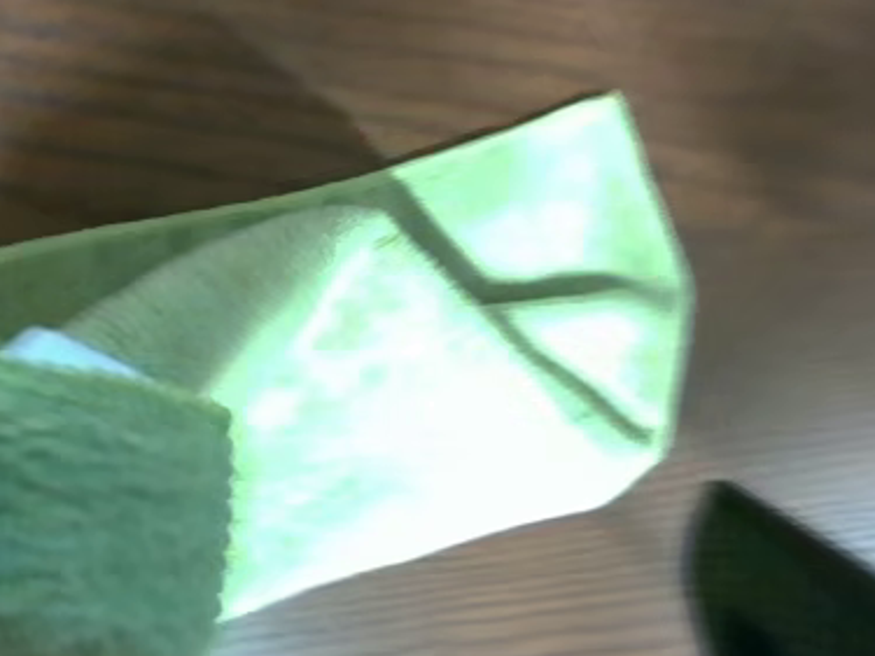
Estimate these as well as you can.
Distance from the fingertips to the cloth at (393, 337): 13.6cm.
